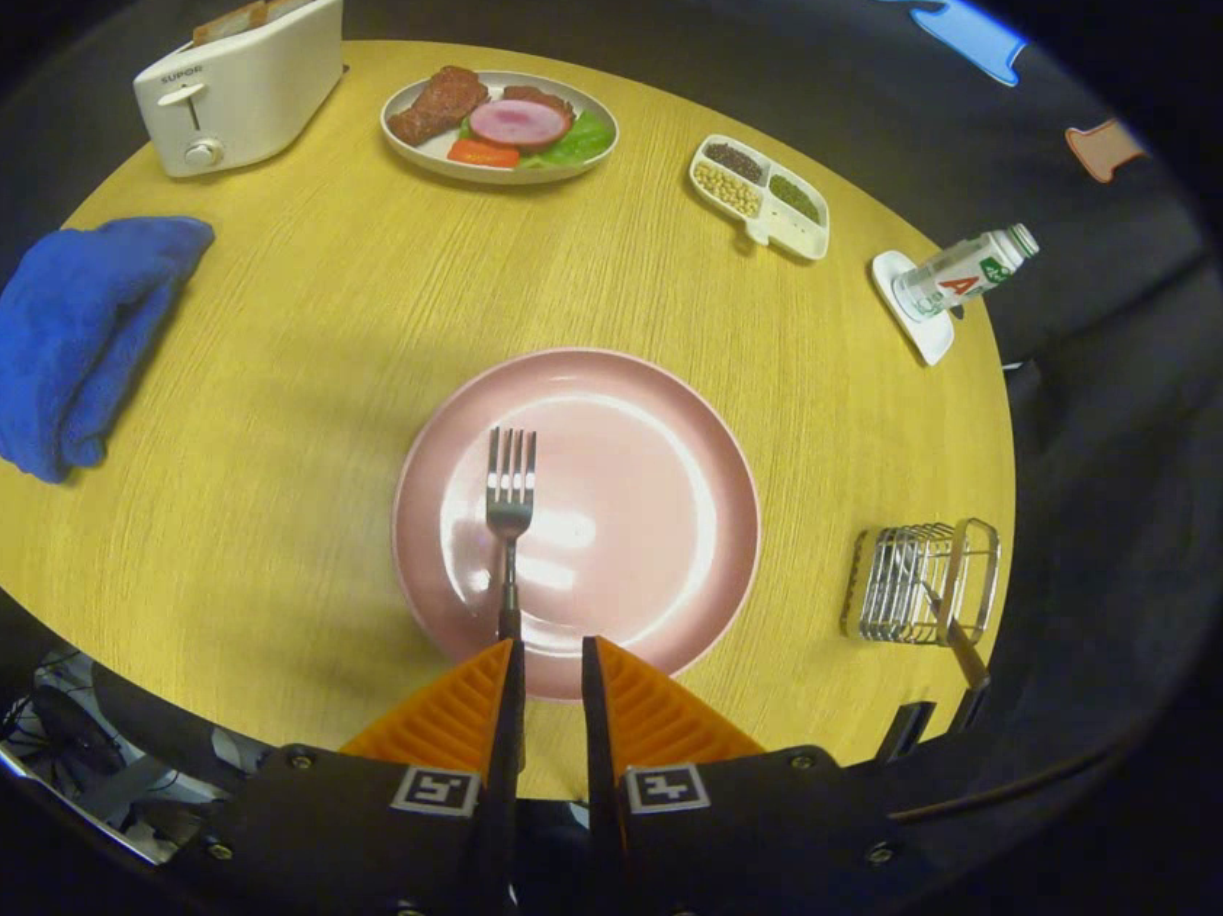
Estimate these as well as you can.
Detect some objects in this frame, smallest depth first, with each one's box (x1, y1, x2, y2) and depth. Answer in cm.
silver fork: [485, 428, 536, 639], 24.5 cm
pink plate: [392, 348, 760, 700], 25.6 cm
metal wire basket: [842, 518, 1001, 688], 26.0 cm
green lettuce: [517, 113, 614, 168], 31.4 cm
white divided tray: [687, 134, 831, 260], 36.4 cm
white coaster: [871, 250, 954, 366], 40.2 cm

